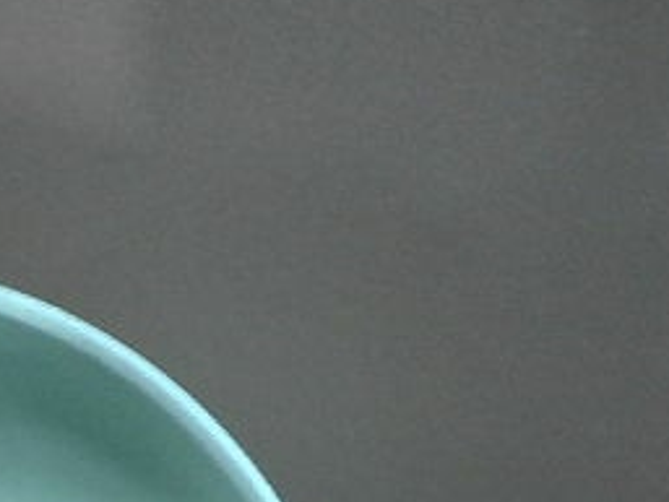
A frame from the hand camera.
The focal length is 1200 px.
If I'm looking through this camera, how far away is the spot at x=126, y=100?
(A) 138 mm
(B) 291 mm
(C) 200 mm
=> C
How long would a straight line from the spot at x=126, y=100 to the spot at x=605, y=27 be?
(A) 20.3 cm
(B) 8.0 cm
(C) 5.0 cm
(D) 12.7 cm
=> B
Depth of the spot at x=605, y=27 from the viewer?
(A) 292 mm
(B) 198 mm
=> B
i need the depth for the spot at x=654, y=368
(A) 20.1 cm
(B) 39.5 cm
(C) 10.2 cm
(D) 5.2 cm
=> A
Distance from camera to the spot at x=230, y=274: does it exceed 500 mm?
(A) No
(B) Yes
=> A
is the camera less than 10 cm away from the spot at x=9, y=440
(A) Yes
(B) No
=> B
